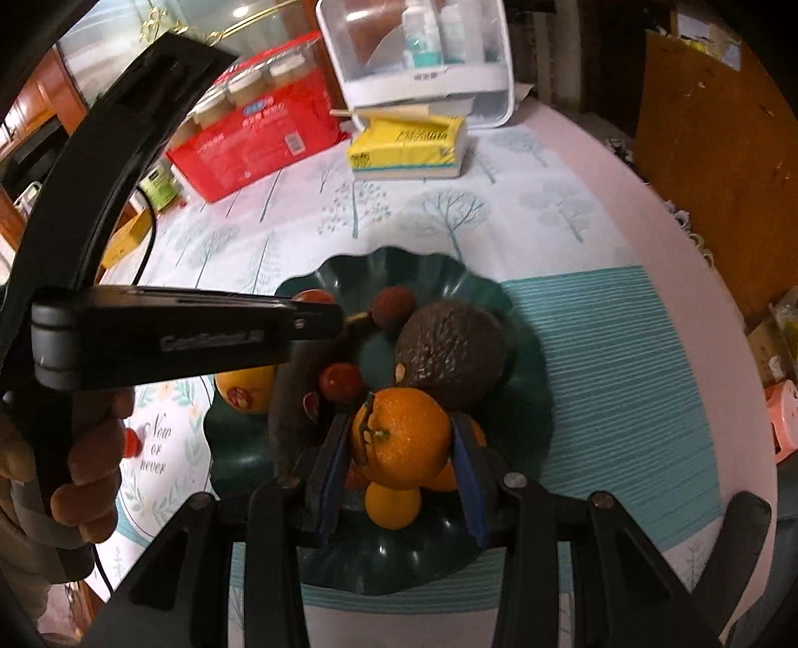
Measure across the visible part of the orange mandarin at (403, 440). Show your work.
Physical span ≈ 3.7 cm
Edges: (350, 438), (450, 443)
Apparent span = sqrt((450 - 350)^2 + (443 - 438)^2) = 100 px
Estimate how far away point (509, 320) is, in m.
0.182
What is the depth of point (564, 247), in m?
0.231
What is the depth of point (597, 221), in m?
0.239
